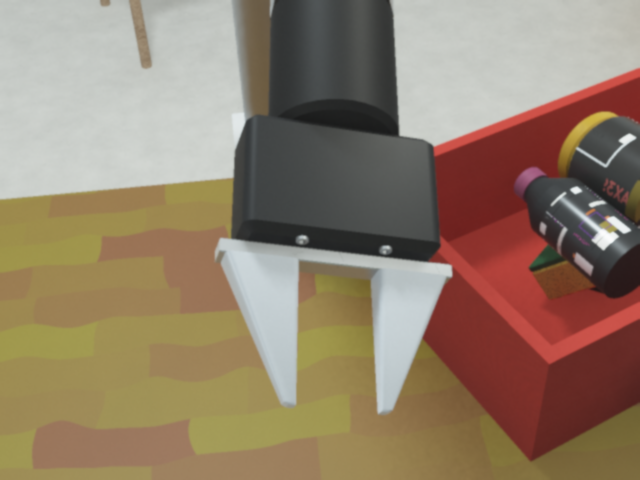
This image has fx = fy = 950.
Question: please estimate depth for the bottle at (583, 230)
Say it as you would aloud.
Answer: seventy-seven centimetres

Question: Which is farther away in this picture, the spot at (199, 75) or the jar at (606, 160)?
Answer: the spot at (199, 75)

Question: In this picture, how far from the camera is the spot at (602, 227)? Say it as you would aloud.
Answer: seventy-six centimetres

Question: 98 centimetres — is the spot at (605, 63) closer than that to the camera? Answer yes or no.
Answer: no

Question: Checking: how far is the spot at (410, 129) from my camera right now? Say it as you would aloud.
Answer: two hundred twenty-one centimetres

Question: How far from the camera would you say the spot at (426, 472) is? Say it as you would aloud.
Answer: seventy-six centimetres

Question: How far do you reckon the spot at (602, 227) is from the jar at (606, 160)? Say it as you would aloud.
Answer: eight centimetres

